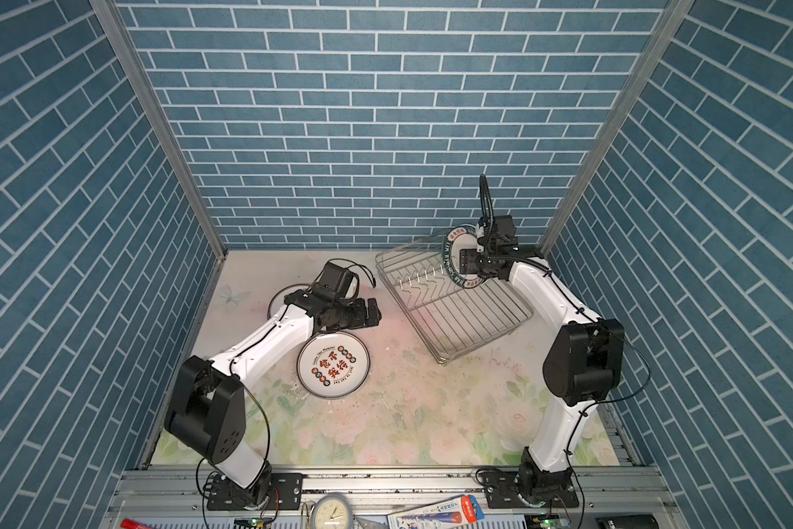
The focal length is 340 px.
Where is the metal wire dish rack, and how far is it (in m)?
(452, 318), 1.032 m
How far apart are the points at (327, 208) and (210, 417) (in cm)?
81.1
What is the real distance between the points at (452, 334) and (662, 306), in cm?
49.1
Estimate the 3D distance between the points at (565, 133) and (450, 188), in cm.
33.6
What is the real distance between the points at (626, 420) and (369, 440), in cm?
67.6
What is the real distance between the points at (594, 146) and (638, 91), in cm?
15.3
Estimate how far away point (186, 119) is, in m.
0.901
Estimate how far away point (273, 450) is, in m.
0.813
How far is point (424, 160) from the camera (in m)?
0.997
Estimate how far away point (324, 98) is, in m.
0.862
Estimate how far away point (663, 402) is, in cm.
76.5
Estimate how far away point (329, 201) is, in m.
1.104
